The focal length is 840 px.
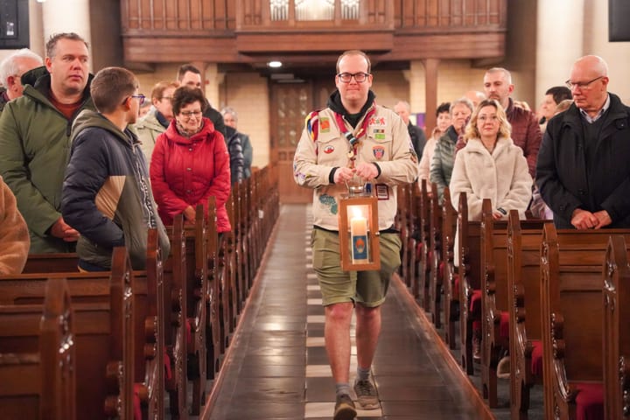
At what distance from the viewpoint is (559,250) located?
3586 mm

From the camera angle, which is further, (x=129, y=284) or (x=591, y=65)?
(x=591, y=65)

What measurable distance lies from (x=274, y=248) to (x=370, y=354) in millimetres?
7200

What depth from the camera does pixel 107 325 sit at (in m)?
2.71

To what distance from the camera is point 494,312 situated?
13.6 ft

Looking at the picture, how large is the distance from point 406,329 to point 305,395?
1.84 meters

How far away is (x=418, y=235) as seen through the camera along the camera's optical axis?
25.0 ft

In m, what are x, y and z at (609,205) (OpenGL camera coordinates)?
(1.52, 0.02, -4.33)

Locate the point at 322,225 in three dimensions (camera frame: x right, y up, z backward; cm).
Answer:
(4, -7, -402)

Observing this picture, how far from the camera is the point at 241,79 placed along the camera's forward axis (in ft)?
60.3

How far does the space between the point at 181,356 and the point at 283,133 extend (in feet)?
49.4

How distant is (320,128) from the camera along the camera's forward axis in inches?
160

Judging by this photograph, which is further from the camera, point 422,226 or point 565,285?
point 422,226

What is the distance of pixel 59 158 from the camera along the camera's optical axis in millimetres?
4055

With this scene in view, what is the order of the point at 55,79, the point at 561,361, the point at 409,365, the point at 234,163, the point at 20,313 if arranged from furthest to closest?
the point at 234,163, the point at 409,365, the point at 55,79, the point at 561,361, the point at 20,313

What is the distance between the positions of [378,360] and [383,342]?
51 centimetres

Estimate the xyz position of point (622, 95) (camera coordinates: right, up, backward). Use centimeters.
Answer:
(371, 138, -1012)

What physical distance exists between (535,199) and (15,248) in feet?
14.0

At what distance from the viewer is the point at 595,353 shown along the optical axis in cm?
318

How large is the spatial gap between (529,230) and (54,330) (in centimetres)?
284

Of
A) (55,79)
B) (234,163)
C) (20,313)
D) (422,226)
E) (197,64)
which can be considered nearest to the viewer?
(20,313)

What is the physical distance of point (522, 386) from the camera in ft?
12.3

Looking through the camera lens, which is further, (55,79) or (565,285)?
(55,79)
